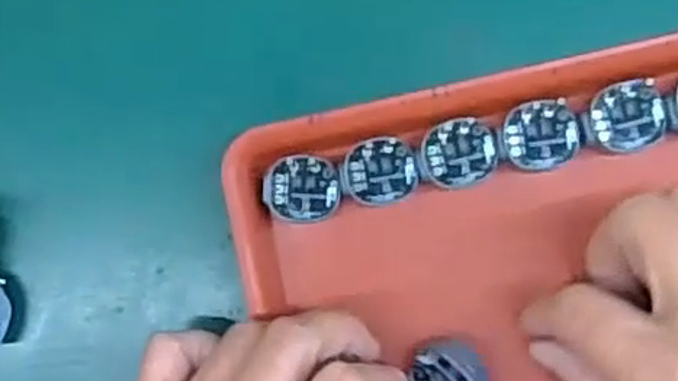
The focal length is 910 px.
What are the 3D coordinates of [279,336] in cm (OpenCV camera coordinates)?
(-2.0, 4.9, 30.1)

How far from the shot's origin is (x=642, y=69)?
1.124 ft

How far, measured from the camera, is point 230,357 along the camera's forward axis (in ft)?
1.01

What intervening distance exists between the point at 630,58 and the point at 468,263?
0.10 meters

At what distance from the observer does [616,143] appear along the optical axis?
1.139 ft

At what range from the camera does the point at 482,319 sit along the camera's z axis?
365 millimetres

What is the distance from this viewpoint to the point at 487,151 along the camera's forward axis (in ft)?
1.14

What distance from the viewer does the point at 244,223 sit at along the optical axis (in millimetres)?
343

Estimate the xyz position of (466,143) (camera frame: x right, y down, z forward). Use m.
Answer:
(0.047, -0.017, 0.348)

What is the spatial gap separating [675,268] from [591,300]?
26mm

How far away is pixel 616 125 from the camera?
347 mm

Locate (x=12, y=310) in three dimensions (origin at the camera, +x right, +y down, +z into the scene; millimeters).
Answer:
(-132, 48, 353)

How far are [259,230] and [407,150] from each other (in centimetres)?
6.3

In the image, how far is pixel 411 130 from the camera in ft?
1.13

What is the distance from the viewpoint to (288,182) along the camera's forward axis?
347mm
